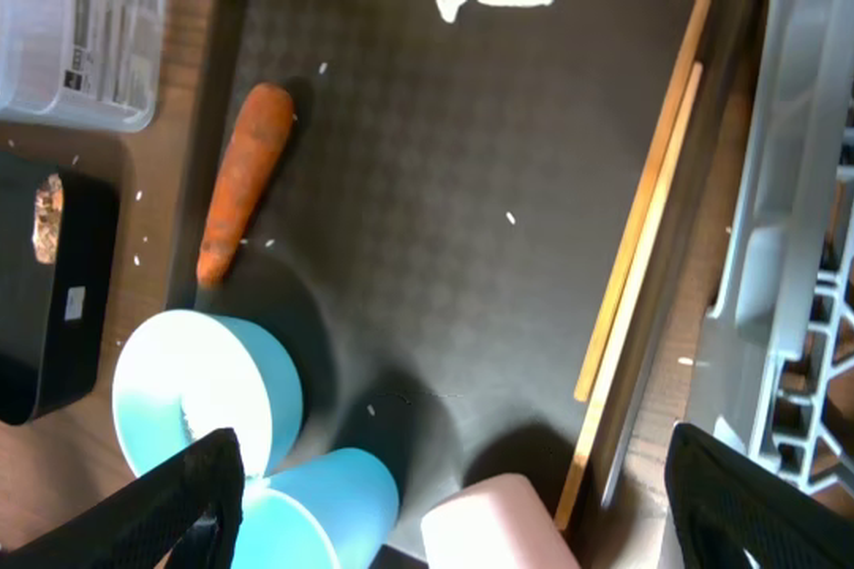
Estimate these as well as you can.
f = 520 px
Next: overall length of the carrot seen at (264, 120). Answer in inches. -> Roughly 5.2 inches
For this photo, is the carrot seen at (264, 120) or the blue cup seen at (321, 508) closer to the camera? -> The blue cup
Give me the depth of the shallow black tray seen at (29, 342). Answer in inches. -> Roughly 15.8 inches
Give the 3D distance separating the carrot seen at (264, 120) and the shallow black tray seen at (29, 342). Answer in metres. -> Roughly 0.290 metres
